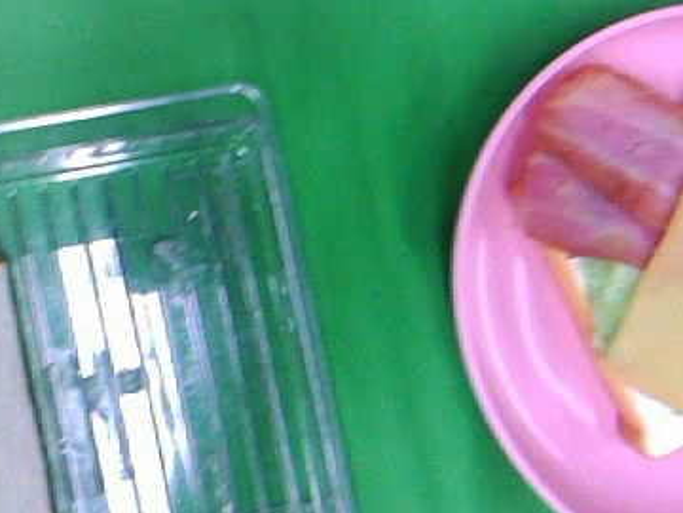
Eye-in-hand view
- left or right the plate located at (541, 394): Right
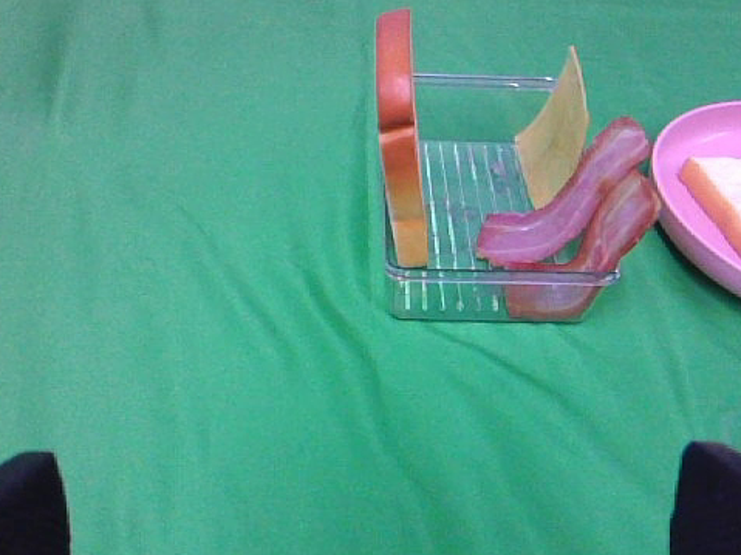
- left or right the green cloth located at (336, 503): Left
